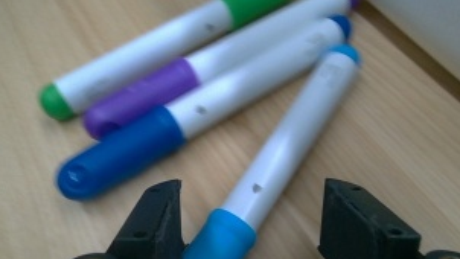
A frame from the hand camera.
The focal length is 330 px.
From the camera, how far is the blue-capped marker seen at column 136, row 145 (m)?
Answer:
Approximately 0.116 meters.
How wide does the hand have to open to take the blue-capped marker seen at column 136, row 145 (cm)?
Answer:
About 1.6 centimeters, judging by the image.
